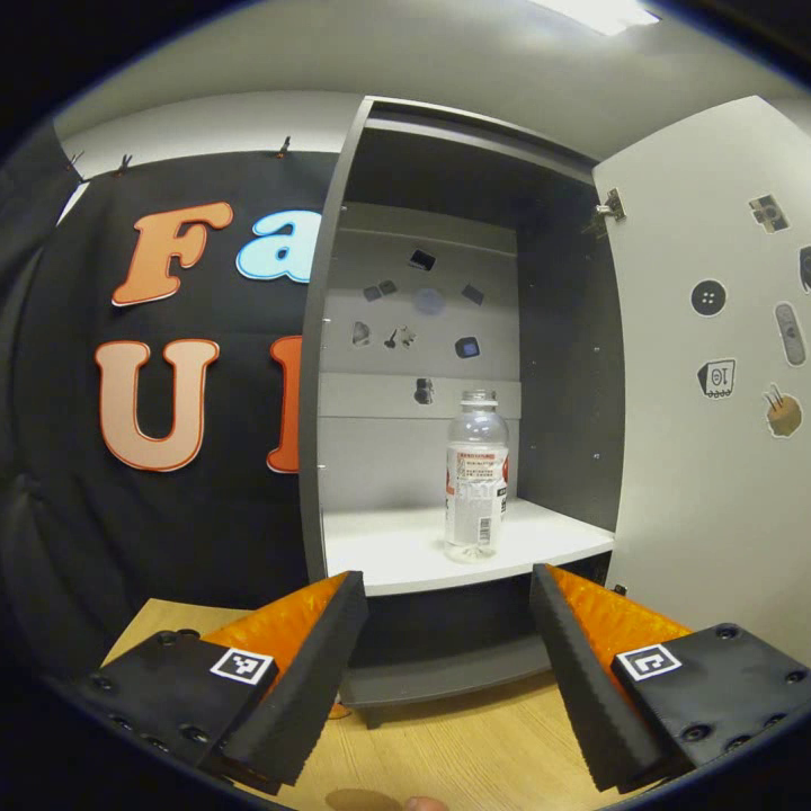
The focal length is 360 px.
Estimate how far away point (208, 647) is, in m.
0.063
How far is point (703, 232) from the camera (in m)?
0.263
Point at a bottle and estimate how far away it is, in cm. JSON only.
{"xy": [478, 471], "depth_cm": 34.2}
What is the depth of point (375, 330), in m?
0.576
